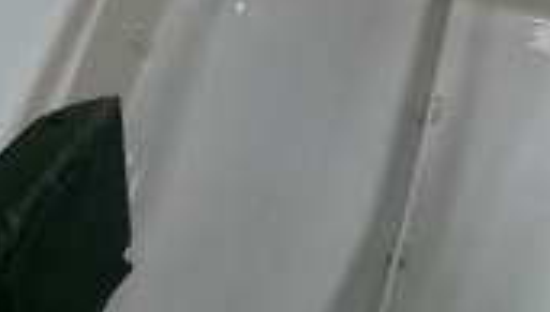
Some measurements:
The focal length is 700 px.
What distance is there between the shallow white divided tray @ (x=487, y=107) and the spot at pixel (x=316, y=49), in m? 0.050 metres
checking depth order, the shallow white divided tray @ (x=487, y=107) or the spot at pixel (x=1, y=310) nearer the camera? the spot at pixel (x=1, y=310)
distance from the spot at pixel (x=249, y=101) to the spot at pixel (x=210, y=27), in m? 0.026 metres
